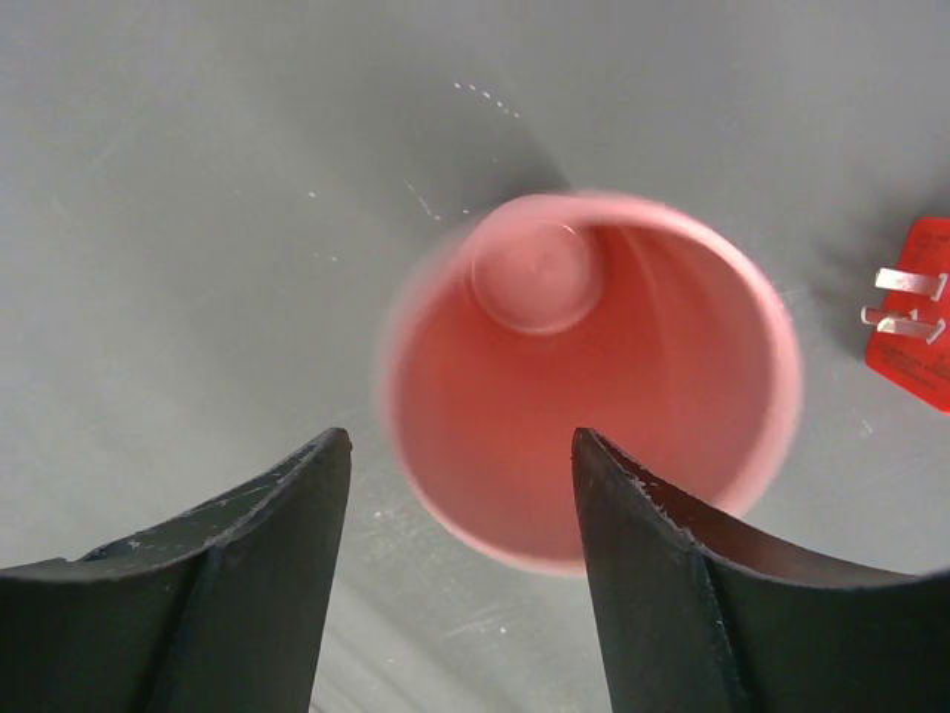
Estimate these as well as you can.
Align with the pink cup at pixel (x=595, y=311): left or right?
Right

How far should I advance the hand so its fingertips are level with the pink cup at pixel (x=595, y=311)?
Approximately 0.09 m

